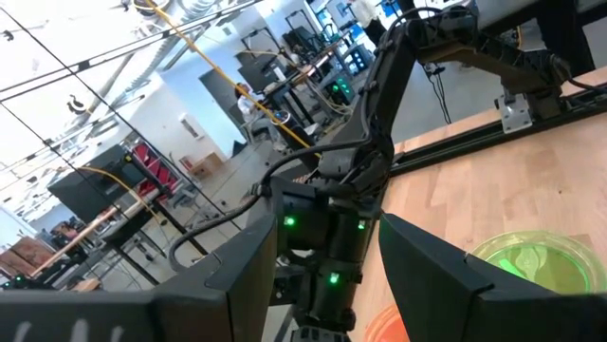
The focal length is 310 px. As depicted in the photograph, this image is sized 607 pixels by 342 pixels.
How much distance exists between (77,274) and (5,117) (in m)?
2.20

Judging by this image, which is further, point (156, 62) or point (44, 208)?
point (156, 62)

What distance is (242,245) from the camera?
0.08 metres

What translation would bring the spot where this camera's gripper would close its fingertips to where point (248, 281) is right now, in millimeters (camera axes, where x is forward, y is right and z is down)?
(-43, -22, 4)

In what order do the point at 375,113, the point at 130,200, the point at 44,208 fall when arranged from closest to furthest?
the point at 375,113 → the point at 130,200 → the point at 44,208

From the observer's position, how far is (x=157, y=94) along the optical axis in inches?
203.75

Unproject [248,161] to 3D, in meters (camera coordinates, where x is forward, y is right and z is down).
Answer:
(5.683, -1.049, -0.229)

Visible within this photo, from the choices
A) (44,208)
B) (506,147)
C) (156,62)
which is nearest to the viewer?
(506,147)

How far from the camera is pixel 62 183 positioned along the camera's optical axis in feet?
9.14

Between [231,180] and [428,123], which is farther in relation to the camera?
[231,180]

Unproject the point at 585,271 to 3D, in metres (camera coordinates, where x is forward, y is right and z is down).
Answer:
(0.372, 0.343, 0.118)

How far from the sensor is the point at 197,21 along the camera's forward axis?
16.203ft

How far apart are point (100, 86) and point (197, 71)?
1.57 m

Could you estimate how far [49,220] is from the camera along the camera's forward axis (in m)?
3.61

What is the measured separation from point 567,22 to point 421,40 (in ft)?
2.62

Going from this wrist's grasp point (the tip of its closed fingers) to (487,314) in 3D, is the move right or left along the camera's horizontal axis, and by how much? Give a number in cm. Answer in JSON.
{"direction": "right", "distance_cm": 2.2}

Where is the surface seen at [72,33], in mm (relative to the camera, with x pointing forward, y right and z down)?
(4084, -3138, -1890)

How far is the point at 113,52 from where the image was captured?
4.49 m

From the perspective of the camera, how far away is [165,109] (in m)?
5.22

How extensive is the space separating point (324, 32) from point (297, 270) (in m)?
5.26

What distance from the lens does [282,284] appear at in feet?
1.04

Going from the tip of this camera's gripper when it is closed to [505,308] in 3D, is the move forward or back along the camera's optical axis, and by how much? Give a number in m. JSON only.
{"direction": "back", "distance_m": 0.059}

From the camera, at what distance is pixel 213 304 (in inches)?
1.90

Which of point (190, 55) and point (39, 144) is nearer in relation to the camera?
point (39, 144)

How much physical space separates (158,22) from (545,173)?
570.7cm

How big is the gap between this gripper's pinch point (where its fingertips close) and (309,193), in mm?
203

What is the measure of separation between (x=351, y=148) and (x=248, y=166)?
522.7cm
